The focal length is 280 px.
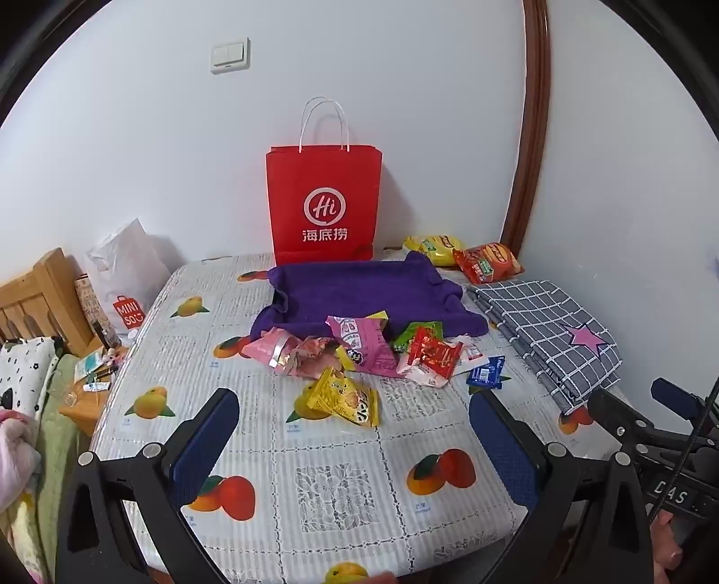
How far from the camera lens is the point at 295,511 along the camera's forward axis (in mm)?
222

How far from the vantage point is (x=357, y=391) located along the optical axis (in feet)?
1.01

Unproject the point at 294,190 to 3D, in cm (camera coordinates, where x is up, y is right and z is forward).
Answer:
(24.0, -12.0, 49.9)

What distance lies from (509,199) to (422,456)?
31.40 inches

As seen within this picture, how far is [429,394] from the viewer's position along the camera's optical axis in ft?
1.17

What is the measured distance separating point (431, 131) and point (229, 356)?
0.67 metres

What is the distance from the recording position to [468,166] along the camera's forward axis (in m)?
0.64

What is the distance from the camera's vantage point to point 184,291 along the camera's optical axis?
0.54 m

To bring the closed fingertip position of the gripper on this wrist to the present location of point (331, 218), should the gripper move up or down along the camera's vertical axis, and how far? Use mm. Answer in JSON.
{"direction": "up", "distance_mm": 232}

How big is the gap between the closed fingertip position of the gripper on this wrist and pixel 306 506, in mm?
197

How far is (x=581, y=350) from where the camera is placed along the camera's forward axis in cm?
37.8

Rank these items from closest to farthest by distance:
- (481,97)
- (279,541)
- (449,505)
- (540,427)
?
(279,541) < (449,505) < (540,427) < (481,97)

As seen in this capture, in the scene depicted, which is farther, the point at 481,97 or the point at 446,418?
the point at 481,97

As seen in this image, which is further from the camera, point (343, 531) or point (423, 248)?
point (423, 248)

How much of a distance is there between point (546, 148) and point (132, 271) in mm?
1140

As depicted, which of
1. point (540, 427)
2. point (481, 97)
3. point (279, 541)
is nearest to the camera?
point (279, 541)

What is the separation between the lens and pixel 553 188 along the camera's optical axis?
0.57m

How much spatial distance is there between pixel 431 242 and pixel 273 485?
622mm

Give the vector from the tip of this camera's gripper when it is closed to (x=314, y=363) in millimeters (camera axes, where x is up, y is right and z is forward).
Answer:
(-35, -55, 238)

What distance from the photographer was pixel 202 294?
529 millimetres

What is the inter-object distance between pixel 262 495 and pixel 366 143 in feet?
2.28

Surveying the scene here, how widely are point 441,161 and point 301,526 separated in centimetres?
78.7

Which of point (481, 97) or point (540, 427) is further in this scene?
point (481, 97)

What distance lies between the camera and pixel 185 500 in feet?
0.18

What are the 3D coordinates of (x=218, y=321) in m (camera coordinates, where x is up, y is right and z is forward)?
(-0.017, -0.249, 0.461)

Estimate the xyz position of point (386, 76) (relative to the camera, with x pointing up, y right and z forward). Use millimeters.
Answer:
(545, 72, 461)

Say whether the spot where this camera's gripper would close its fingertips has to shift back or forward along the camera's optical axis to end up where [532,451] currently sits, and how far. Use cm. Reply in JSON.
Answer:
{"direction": "back", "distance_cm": 6.7}
